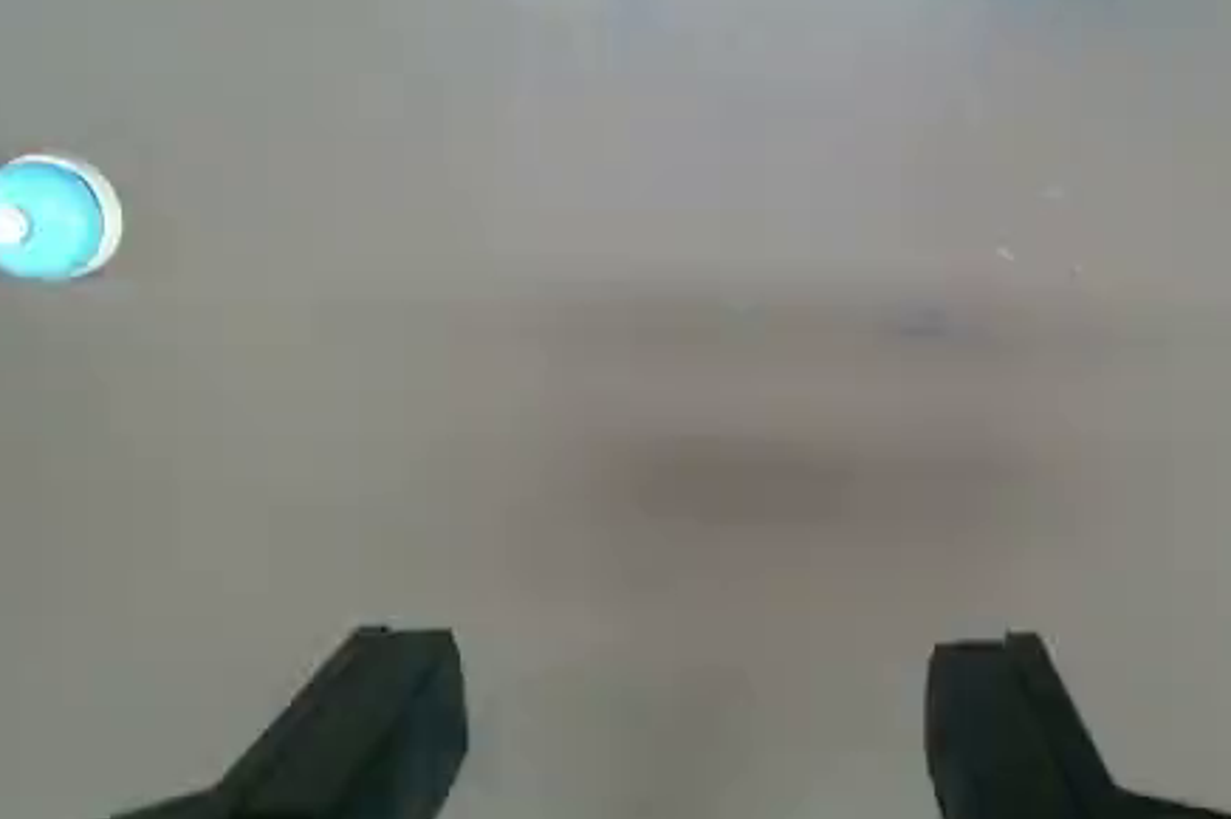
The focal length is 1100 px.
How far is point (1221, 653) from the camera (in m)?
0.619
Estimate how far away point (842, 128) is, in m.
0.555
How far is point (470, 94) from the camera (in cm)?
54.9
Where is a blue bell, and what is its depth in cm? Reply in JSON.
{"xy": [46, 221], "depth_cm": 53.1}
